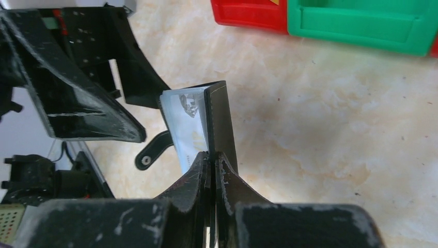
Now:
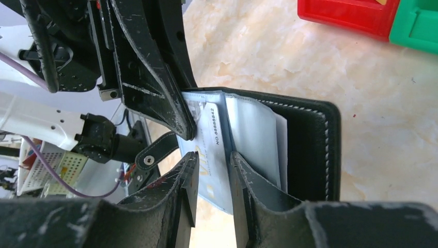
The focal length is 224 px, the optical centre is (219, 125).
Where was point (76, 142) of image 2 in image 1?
[5, 191]
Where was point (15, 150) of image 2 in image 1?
out of view
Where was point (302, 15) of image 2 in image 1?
[219, 21]
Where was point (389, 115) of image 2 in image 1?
[303, 93]
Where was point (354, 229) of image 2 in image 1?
on the gripper
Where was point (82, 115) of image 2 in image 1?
[7, 159]
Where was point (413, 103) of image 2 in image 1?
[317, 80]
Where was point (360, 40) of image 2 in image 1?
[270, 36]
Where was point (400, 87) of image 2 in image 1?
[306, 69]
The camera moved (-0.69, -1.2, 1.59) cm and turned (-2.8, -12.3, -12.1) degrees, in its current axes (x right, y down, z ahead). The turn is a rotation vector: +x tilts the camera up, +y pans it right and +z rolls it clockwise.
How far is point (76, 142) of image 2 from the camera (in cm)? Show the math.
Same point in image 1: (5, 191)
Lens distortion: small
With the camera's turn undone = (5, 191) rotated by (2.8, 12.3, 12.1) degrees = (77, 136)
Shift in y = 136 - 142 = -6 px, too small to triangulate
Depth by eye ≈ 42.4 cm
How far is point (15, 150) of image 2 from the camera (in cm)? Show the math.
Same point in image 1: out of view, so can't triangulate
Depth by eye ≈ 116.2 cm
